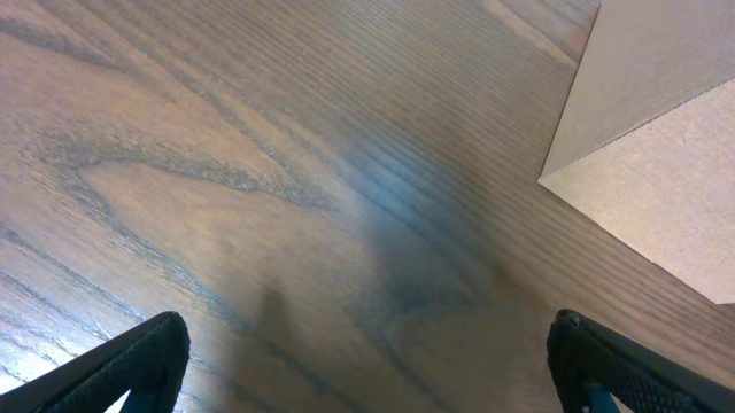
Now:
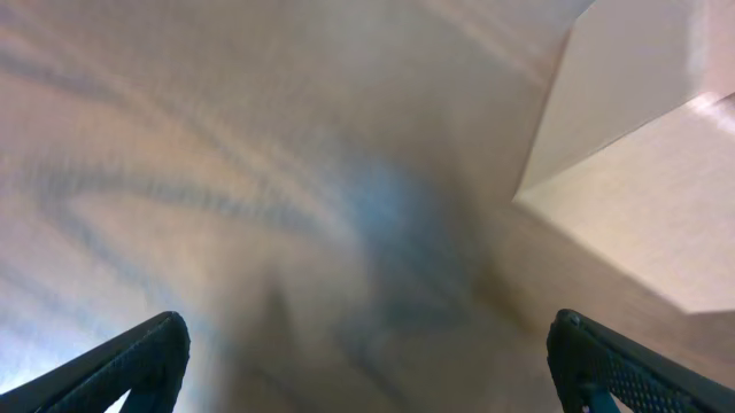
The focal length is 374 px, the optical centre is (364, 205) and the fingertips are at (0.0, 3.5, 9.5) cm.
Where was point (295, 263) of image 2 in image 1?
[313, 242]
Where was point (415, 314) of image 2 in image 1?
[431, 299]
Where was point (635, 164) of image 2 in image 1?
[673, 144]
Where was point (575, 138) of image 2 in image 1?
[607, 117]
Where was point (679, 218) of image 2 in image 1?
[715, 203]
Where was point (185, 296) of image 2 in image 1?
[204, 273]
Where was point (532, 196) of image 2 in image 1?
[558, 178]
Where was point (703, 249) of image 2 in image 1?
out of view
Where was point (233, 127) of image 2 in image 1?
[252, 102]
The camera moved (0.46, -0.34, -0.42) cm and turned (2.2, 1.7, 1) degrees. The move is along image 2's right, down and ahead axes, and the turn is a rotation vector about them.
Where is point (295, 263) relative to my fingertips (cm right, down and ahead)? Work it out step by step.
In image 1: (313, 242)
Lens distortion: small
With the camera's turn undone = (313, 242) rotated by (-2.2, -1.7, -1) degrees = (302, 258)
Parallax in x = 302 - 295 = 7 px, too small to triangulate
Depth by eye ≈ 17.1 cm
Right of the camera = (x - centre x) · depth / focal length = (295 - 364) · 17.1 / 374 = -3.2 cm
Down from the camera = (y - centre y) · depth / focal length = (263 - 205) · 17.1 / 374 = 2.7 cm
Offset = (right, down, depth) - fingertips = (-3.2, 2.7, 17.1) - (0.0, 3.5, 9.5) = (-3.2, -0.8, 7.6) cm
If I closed now, would that point be between the fingertips? no
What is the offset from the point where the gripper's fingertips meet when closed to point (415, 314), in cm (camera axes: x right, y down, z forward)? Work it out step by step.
In image 1: (431, 299)
Lens distortion: small, but the shift is too small to rely on once the turn is undone
Depth by eye ≈ 17.8 cm
Right of the camera = (x - centre x) · depth / focal length = (415 - 364) · 17.8 / 374 = 2.4 cm
Down from the camera = (y - centre y) · depth / focal length = (314 - 205) · 17.8 / 374 = 5.2 cm
Offset = (right, down, depth) - fingertips = (2.4, 5.2, 17.8) - (0.0, 3.5, 9.5) = (2.4, 1.7, 8.3) cm
If I closed now, would that point be between the fingertips? no
